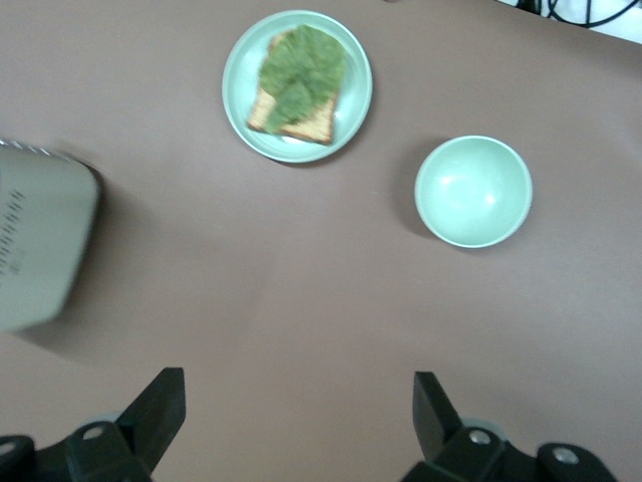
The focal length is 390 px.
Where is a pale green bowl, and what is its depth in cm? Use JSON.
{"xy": [473, 186], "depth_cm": 50.9}
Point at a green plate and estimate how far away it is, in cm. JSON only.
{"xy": [248, 54], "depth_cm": 53.0}
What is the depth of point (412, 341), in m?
0.539
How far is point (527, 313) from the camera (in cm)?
52.1
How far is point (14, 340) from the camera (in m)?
0.604
